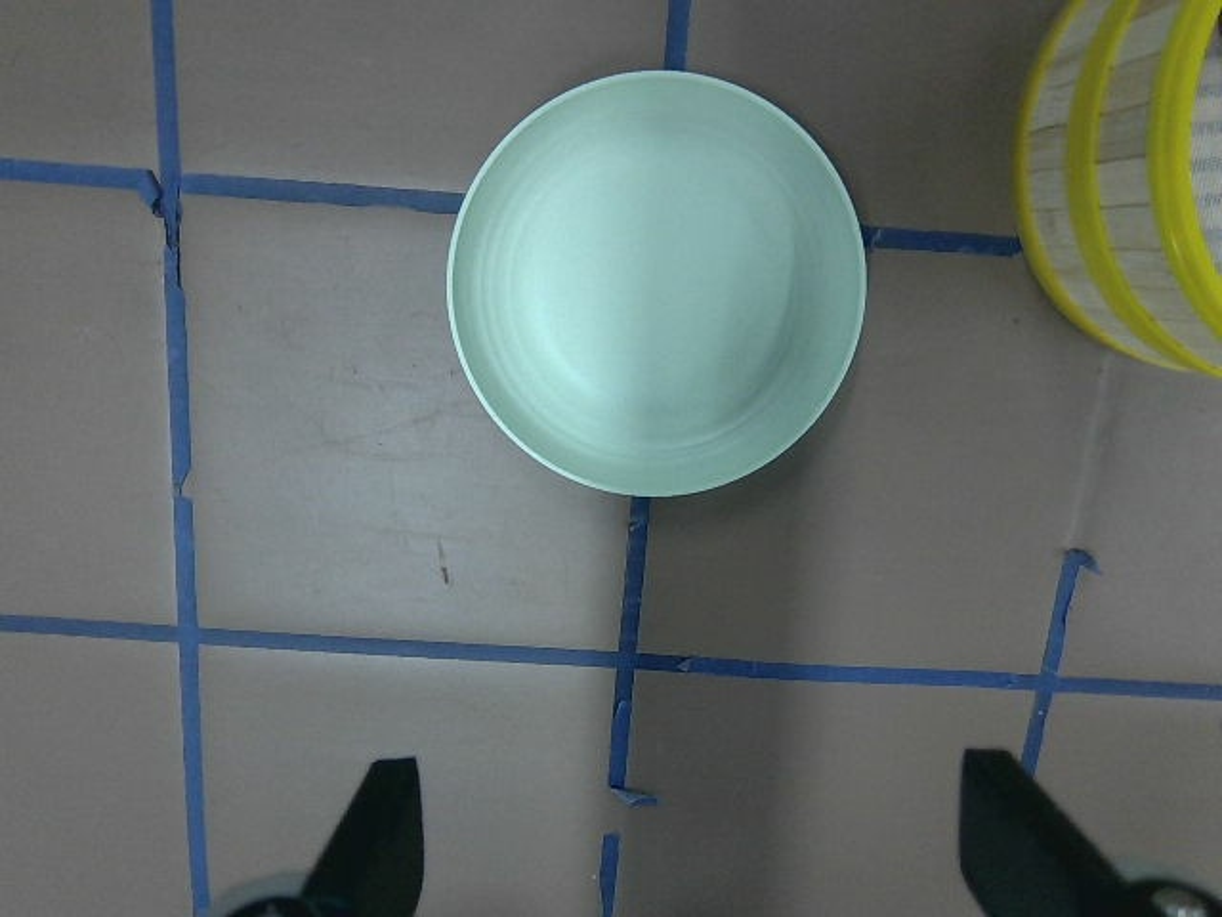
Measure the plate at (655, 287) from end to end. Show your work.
Physical size ≈ 19.9 cm
Edges: (655, 71), (655, 493)
Size in the image = 493 - 71 = 422 px
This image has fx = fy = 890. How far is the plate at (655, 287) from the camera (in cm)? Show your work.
Distance from the camera = focal length · physical size / size in the image = 890 · 19.9 / 422 = 42.0 cm
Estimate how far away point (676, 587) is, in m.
0.487
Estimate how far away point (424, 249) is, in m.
0.439
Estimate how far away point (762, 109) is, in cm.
40.6
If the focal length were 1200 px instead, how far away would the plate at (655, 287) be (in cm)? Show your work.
Distance from the camera = focal length · physical size / size in the image = 1200 · 19.9 / 422 = 56.6 cm
